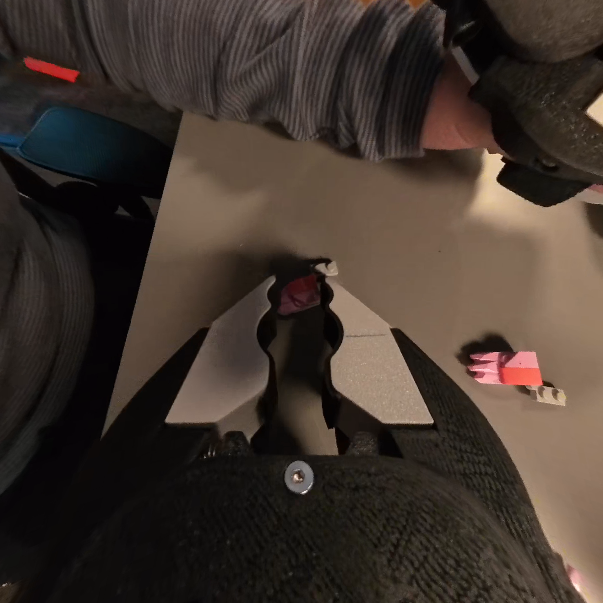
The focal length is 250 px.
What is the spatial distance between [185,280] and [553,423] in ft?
0.72

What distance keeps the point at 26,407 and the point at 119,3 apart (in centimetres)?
26.9

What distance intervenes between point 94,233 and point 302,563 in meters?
0.35

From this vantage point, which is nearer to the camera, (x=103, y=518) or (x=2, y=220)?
(x=103, y=518)

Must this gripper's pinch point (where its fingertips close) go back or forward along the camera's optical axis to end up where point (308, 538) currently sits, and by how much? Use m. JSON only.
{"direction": "back", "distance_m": 0.111}

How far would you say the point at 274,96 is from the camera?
0.16 metres

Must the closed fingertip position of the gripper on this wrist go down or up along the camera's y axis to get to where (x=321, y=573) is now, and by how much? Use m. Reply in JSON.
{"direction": "down", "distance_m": 0.055}

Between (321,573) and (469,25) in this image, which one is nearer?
(321,573)

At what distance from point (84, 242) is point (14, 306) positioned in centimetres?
11.1

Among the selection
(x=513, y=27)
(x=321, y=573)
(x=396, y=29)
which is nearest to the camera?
(x=321, y=573)

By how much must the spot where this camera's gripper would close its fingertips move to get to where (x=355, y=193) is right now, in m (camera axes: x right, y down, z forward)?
(0.037, -0.059, 0.018)

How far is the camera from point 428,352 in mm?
141

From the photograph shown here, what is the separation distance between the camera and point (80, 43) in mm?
164

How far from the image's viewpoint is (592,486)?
0.12 metres

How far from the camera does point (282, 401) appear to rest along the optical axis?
0.458 feet

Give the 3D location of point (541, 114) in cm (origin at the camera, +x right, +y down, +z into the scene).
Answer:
(7.8, -6.1, 8.3)

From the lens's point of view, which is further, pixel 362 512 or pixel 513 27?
pixel 513 27

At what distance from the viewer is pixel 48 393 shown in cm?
19.9

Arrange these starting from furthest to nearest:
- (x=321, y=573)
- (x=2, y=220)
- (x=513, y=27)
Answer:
(x=2, y=220) → (x=513, y=27) → (x=321, y=573)

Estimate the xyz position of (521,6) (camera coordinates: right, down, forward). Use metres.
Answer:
(0.065, -0.087, 0.075)

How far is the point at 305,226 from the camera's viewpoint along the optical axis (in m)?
0.17

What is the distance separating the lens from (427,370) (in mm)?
78

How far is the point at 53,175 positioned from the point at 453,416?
0.69 metres

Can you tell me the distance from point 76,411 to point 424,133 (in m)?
0.35

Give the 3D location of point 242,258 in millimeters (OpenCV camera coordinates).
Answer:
(-38, -28, 164)

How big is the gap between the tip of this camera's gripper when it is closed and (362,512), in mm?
120

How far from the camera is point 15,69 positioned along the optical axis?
4.000 ft
